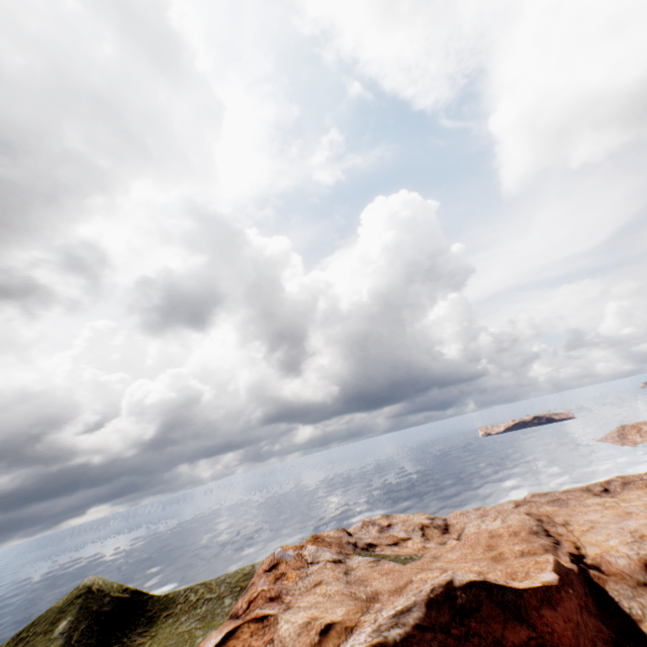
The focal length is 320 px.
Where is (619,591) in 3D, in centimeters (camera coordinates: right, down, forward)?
(2104, 1910, 2302)

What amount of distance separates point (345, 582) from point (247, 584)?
10.1 meters

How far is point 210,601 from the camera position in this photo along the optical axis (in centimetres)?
2481

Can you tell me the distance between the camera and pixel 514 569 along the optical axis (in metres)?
20.2

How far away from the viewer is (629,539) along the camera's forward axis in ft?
94.7

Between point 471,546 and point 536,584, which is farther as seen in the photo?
point 471,546

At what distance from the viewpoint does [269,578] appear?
78.4ft

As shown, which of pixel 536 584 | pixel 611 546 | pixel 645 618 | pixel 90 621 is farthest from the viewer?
pixel 611 546

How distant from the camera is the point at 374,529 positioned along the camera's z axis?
36.9 m

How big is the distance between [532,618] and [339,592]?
992cm

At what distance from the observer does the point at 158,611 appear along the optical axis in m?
24.6

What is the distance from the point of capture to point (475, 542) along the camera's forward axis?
100 ft

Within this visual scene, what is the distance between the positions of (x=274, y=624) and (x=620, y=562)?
28978 millimetres

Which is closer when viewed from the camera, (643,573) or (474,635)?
(474,635)

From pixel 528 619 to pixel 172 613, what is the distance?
24132 millimetres

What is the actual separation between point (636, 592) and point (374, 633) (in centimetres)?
2310

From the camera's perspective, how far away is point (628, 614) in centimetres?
2106

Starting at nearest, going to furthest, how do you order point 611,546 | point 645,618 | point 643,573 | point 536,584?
1. point 536,584
2. point 645,618
3. point 643,573
4. point 611,546

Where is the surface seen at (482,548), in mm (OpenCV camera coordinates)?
(14412, 20360, 29281)

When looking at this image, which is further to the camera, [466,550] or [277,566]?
[466,550]

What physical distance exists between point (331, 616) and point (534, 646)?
9.29 meters

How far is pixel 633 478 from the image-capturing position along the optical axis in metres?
48.2

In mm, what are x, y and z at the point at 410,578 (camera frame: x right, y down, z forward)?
(5715, 16681, 21141)
